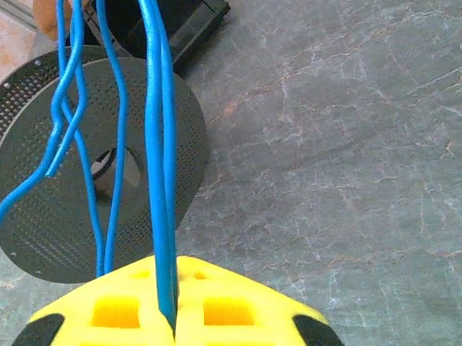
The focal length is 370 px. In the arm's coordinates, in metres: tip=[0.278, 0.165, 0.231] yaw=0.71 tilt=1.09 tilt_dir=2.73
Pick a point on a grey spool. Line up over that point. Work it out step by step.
Grey spool: pixel (45, 234)
Going straight down, the gripper lands at: (389, 303)
Gap right in the image ≈ -0.192 m
Gap up in the image ≈ 0.049 m
Image right, in the arm's axes = (cos(yaw), sin(yaw)) = (cos(0.71), sin(0.71)) = (0.758, 0.652)
Image up, in the arm's axes = (-sin(yaw), cos(yaw)) = (-0.652, 0.758)
Move = gap right × image right + gap up × image up = -0.192 × (0.758, 0.652) + 0.049 × (-0.652, 0.758) = (-0.177, -0.088) m
Target = tip + move = (0.278, 0.165) + (-0.177, -0.088) = (0.101, 0.077) m
Distance to move = √((-0.177)² + (-0.088)²) = 0.198 m
Lined up before moving (within 0.02 m)? 0.198 ≥ 0.02, so no
